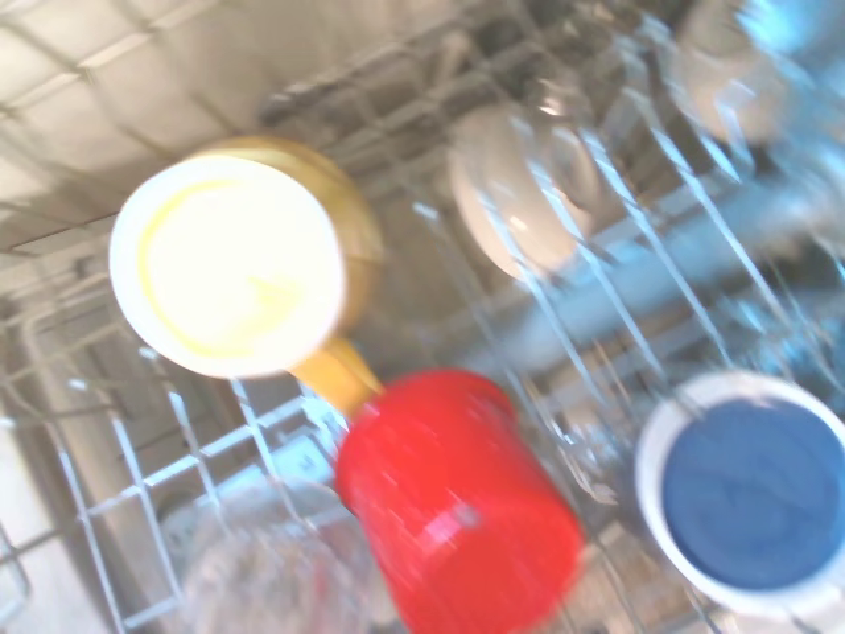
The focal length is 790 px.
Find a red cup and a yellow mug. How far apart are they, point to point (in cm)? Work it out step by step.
Red cup: pixel (456, 503), depth ≈ 30.2 cm
Yellow mug: pixel (244, 259), depth ≈ 30.2 cm
Gap in the image plane ≈ 12.3 cm
Depth gap = 30.2 - 30.2 = 0.0 cm
Distance = √(gap in the image plane² + depth gap²) = √(12.3² + 0.0²) = 12.3 cm
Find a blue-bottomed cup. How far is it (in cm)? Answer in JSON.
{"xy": [746, 493], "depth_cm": 31.3}
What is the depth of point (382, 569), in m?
0.32
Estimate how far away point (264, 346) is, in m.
0.30
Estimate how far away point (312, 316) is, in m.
0.30
